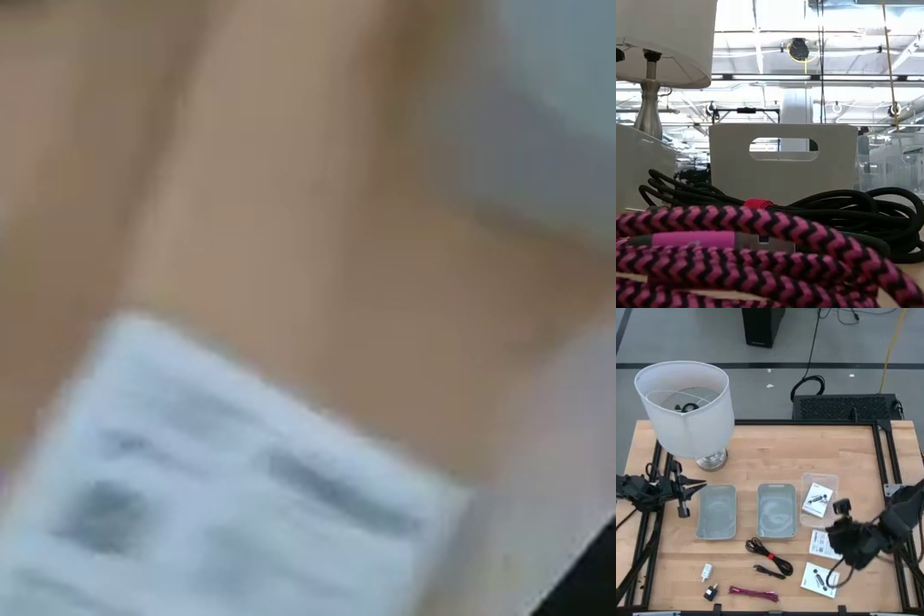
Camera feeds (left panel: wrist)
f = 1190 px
Q1. How far is pixel x=103, y=165 located from pixel x=588, y=38 (cm)? Answer in a sentence.
A1. It comes to 13.0 cm.

Q2. What's the depth of pixel x=198, y=297 in this frame (cm)? Tell me briefly.
A2. Around 27.6 cm.

Q3. camera to pixel x=140, y=133 distance pls
Report lengths in cm. Tell me briefly.
A3. Estimated at 28.0 cm.

Q4. Which has more distance from the camera: pixel x=293, y=508 or pixel x=588, y=38? Tell me briefly.
A4. Pixel x=588, y=38, by depth.

Q5. Depth of pixel x=267, y=12 from the viewer (cm)? Tell me briefly.
A5. About 29.3 cm.

Q6. Checking: how far is pixel x=399, y=5 from my camera right now (cm)? Tell me briefly.
A6. Roughly 30.1 cm.

Q7. I'd like to know the distance between pixel x=399, y=5 and pixel x=198, y=297. Report lengths in cm. Answer in a sentence.
A7. I get 9.1 cm.

Q8. Work out how far pixel x=103, y=165 is from the camera's viewpoint. Report lengths in cm. Answer in a sentence.
A8. That's 27.6 cm.

